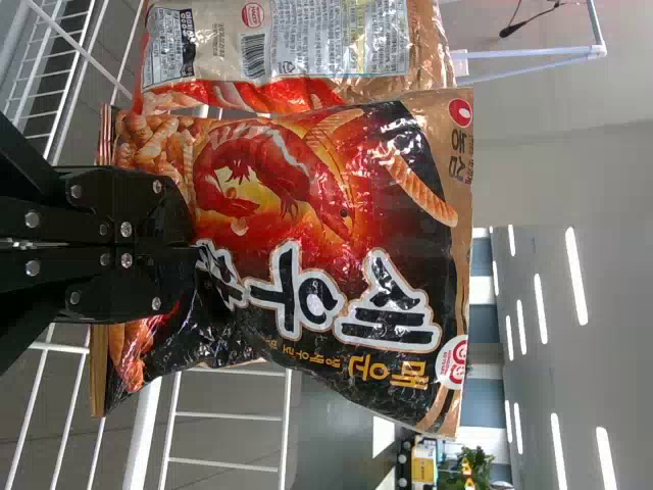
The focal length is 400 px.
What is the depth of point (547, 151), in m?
1.33
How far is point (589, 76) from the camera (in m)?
1.29
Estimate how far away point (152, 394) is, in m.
0.26
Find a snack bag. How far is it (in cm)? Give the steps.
Location: (270, 56)
Endpoints: (142, 57), (449, 57)
Size in the image = 449 − 142 = 307 px
Actual size ≈ 19.4 cm
Depth = focal length × actual size / size in the image = 400 × 19.4 / 307 = 25.3 cm
